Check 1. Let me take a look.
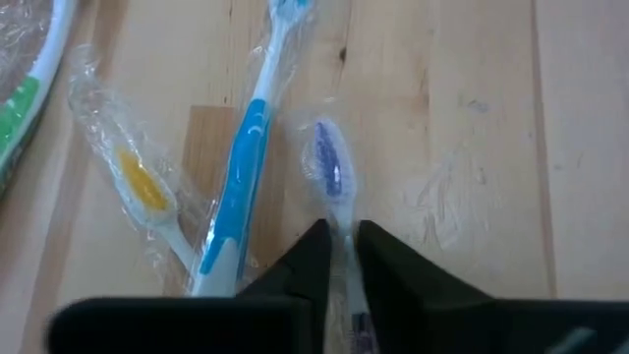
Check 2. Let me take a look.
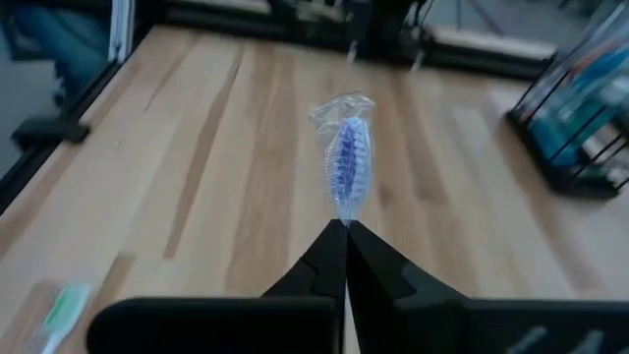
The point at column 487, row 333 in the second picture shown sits 35 mm from the camera.
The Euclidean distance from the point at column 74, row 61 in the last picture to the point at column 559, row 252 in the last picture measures 606 mm.
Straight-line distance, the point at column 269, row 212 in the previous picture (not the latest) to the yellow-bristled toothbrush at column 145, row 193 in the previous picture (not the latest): 45 mm.
